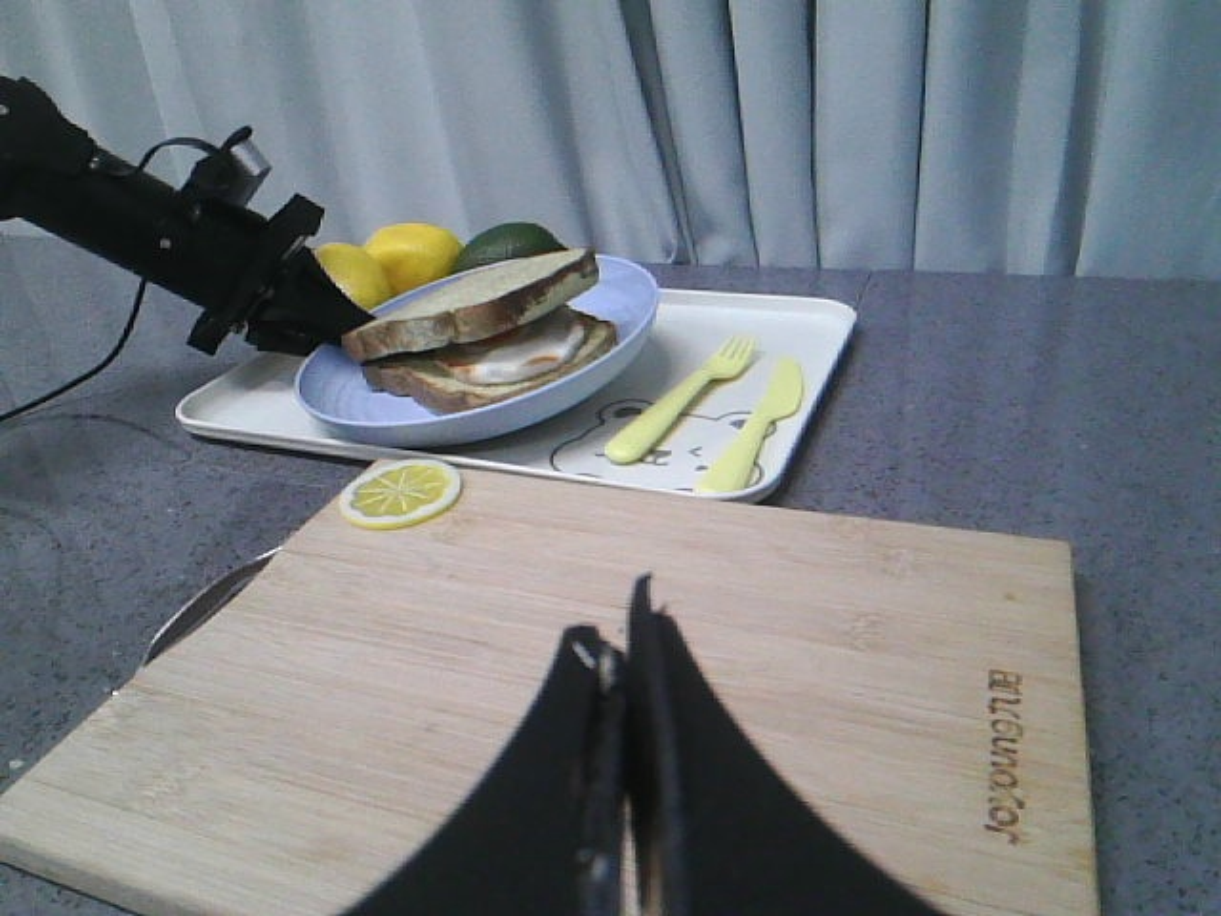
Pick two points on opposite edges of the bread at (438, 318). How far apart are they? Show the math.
True size: about 16.0 cm
Endpoints: (346, 349), (595, 266)
Size in pixels = sqrt((595 - 346)^2 + (349 - 266)^2) = 262 px
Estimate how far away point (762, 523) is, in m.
0.41
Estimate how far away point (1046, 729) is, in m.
0.30
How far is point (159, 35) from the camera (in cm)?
85.2
